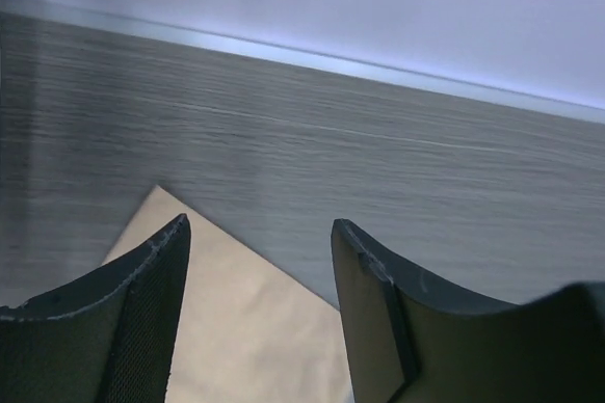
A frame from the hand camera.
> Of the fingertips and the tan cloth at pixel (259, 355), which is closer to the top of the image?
the fingertips
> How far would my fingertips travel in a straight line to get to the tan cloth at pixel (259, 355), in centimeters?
15.2
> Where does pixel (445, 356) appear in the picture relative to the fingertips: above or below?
below
